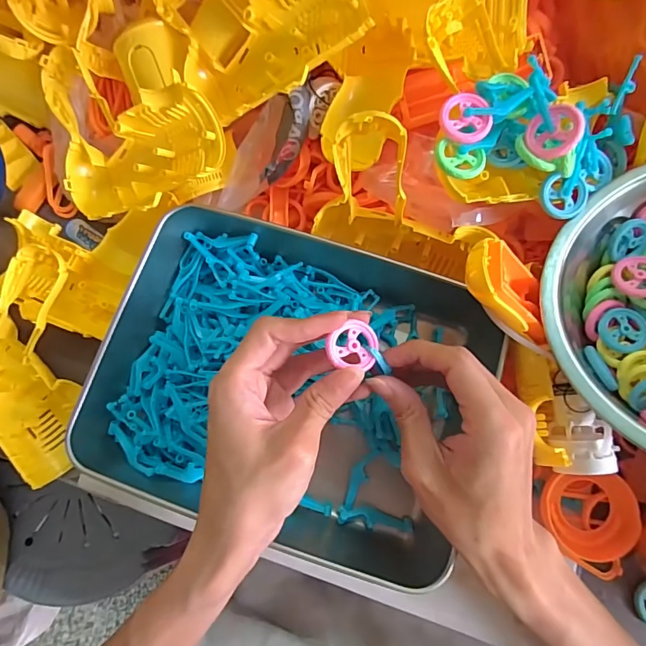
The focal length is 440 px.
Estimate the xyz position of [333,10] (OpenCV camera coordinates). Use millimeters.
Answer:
(7, -206, 291)

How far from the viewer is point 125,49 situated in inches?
12.48

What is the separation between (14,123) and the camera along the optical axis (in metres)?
0.38

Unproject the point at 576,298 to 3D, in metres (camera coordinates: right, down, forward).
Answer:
(0.171, -0.017, 0.298)

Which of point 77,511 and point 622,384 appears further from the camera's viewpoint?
point 77,511

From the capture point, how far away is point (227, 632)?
14.34 inches

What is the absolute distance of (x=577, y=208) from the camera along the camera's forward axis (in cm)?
27.9

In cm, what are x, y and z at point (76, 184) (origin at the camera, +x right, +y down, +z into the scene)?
(-19.0, -10.7, 34.1)

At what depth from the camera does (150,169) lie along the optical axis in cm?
32.5

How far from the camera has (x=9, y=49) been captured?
31.3cm

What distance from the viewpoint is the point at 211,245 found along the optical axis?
1.106 ft

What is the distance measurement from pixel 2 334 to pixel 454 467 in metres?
0.33

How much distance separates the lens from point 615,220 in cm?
29.2

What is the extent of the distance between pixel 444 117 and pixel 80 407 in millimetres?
287

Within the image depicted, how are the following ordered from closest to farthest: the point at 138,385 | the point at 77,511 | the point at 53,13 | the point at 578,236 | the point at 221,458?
the point at 221,458, the point at 578,236, the point at 138,385, the point at 53,13, the point at 77,511

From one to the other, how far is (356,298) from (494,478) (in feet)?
0.51

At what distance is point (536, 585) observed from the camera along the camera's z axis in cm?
23.8

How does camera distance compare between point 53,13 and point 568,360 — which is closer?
point 568,360

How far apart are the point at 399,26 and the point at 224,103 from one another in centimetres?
13.4

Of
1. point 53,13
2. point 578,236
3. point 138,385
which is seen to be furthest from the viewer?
point 53,13

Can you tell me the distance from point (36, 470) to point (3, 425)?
42mm

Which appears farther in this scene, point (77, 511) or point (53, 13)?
point (77, 511)
